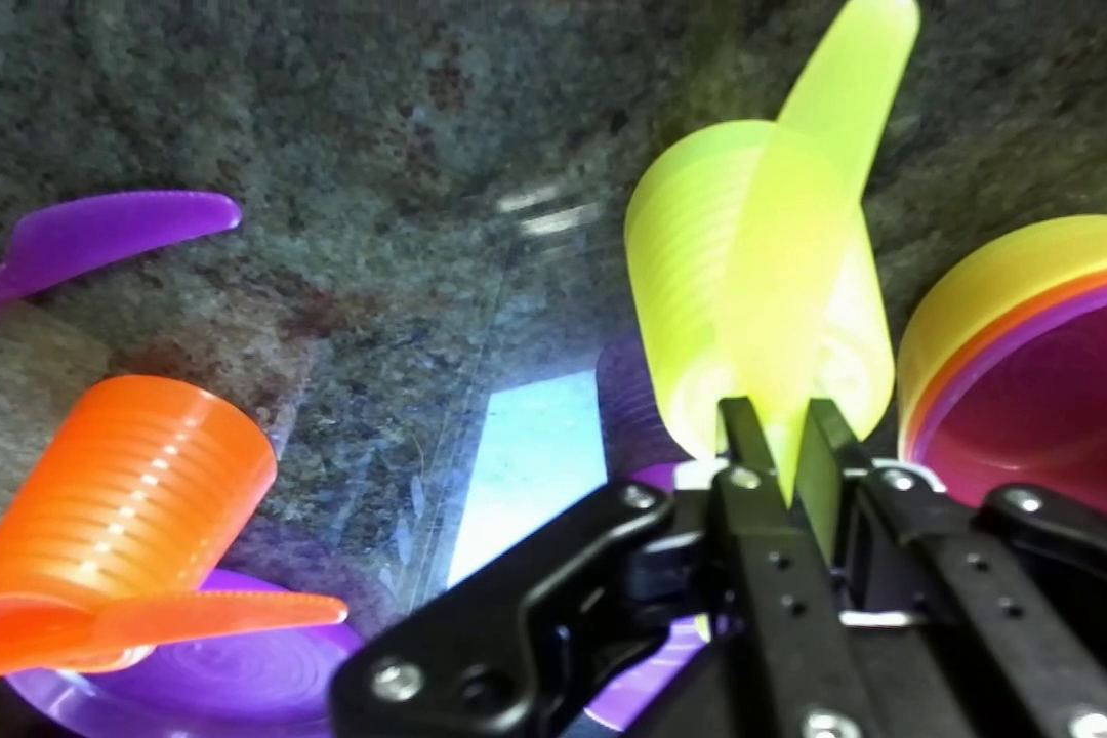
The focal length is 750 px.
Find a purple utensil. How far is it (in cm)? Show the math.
Pixel: (83, 234)
Edges: (86, 198), (108, 263)
Span in pixels = sqrt((108 - 86)^2 + (263 - 198)^2) = 69 px
True span ≈ 2.2 cm
Distance from the camera = focal length * true span / span in pixels = 750 * 2.2 / 69 = 23.9 cm
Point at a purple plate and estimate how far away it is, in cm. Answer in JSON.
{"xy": [238, 685], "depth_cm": 41.3}
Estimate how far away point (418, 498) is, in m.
0.33
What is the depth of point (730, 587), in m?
0.10
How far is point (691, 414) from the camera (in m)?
0.18
